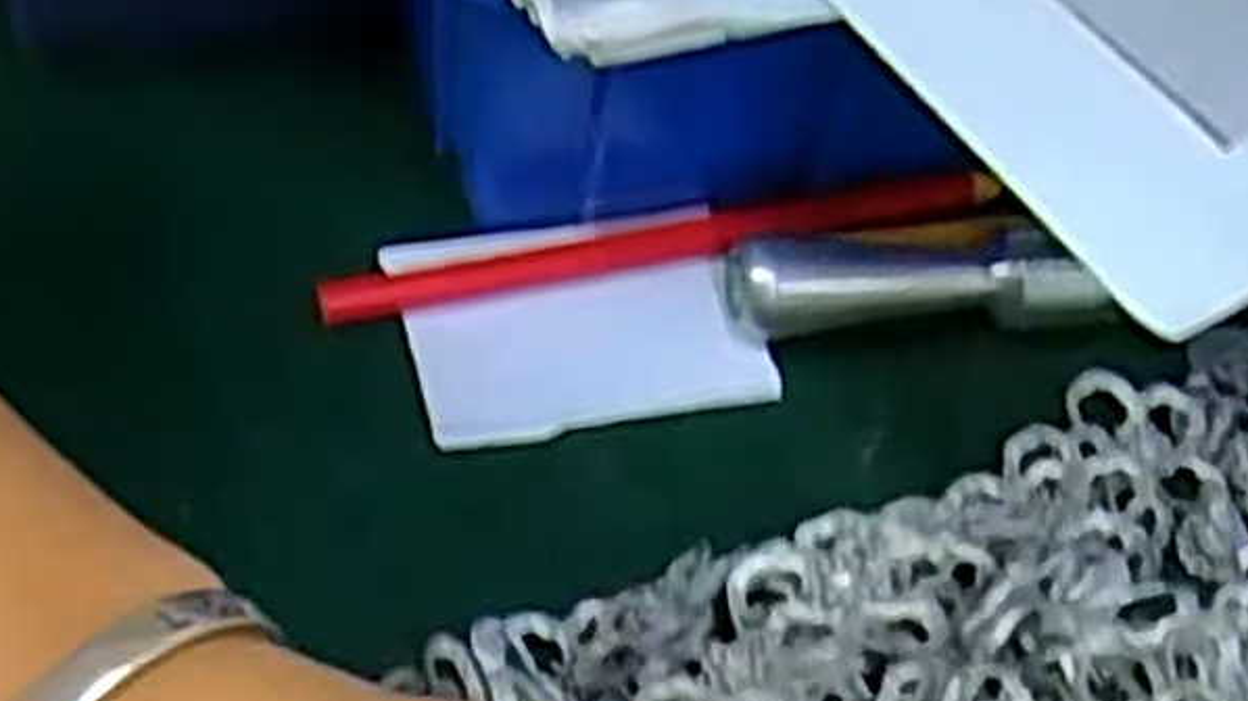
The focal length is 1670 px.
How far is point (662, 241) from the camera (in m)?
0.362
